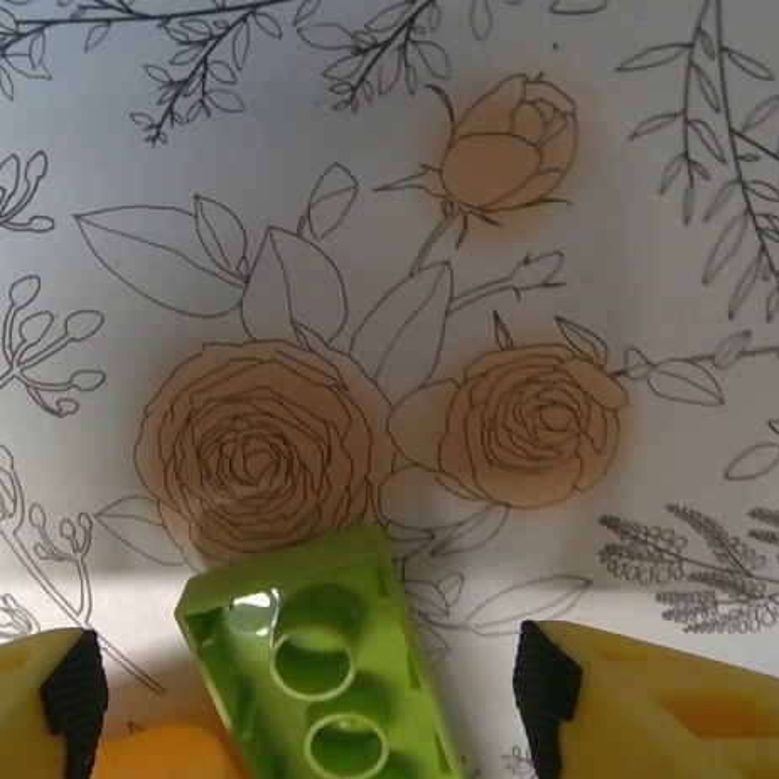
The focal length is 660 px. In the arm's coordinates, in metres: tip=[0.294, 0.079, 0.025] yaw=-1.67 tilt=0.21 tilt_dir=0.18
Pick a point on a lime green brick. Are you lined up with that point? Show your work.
Lime green brick: at (302, 636)
Going straight down, the gripper lands at: (311, 638)
Error right in the image: about -0.001 m
Error up in the image: about -0.001 m
Image right, in the arm's axes = (cos(yaw), sin(yaw)) = (cos(-1.67), sin(-1.67)) = (-0.099, -0.995)
Image up, in the arm's axes = (-sin(yaw), cos(yaw)) = (0.995, -0.099)
Move = error right * image right + error up * image up = -0.001 * (-0.099, -0.995) + (-0.001) * (0.995, -0.099) = (-0.001, 0.001) m
Goal = tip + move = (0.294, 0.079) + (-0.001, 0.001) = (0.293, 0.080) m
Distance to move = sqrt((-0.001)^2 + 0.001^2) = 0.001 m
Lined up (within 0.02 m)? 0.001 < 0.02, so yes
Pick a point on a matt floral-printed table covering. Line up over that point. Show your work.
Matt floral-printed table covering: at (152, 294)
Going straight down, the gripper lands at: (311, 638)
Error right in the image: about -0.022 m
Error up in the image: about 0.050 m
Image right, in the arm's axes = (cos(yaw), sin(yaw)) = (cos(-1.67), sin(-1.67)) = (-0.099, -0.995)
Image up, in the arm's axes = (-sin(yaw), cos(yaw)) = (0.995, -0.099)
Move = error right * image right + error up * image up = -0.022 * (-0.099, -0.995) + 0.050 * (0.995, -0.099) = (0.052, 0.017) m
Goal = tip + move = (0.294, 0.079) + (0.052, 0.017) = (0.346, 0.096) m
Distance to move = sqrt(0.052^2 + 0.017^2) = 0.055 m
Lined up before the move (within 0.02 m)? 0.055 >= 0.02, so no
